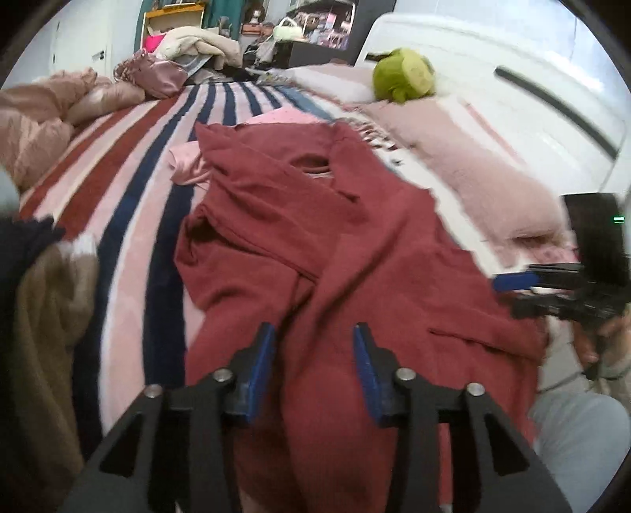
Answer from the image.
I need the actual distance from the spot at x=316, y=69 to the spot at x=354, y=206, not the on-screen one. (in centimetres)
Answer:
Around 119.1 cm
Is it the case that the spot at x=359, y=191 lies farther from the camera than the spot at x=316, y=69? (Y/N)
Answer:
N
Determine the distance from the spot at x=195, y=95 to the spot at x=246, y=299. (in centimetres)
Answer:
Around 92.9 cm
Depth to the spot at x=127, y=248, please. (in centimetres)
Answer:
Around 18.1 cm
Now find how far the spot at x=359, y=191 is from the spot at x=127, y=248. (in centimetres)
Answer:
Around 27.6 cm
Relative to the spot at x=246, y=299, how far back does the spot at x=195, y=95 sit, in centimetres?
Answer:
Around 51.1 cm
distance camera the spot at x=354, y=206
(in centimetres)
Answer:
Around 23.8 cm
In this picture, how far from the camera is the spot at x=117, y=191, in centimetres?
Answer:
Around 23.2 cm
